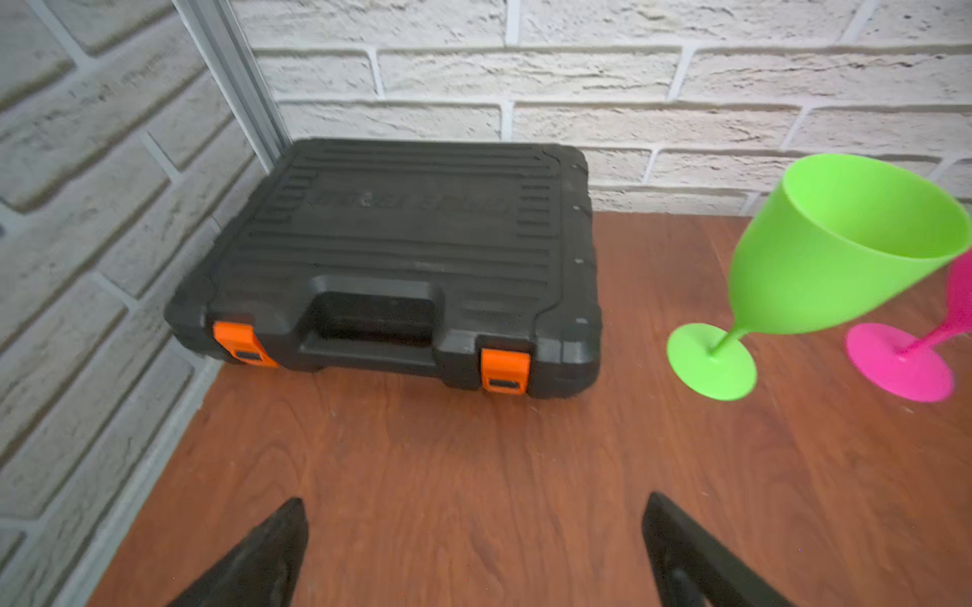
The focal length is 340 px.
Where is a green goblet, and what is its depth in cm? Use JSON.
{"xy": [855, 228], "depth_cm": 20.9}
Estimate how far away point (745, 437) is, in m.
0.274
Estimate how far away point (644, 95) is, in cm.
36.3
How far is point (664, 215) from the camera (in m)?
0.434
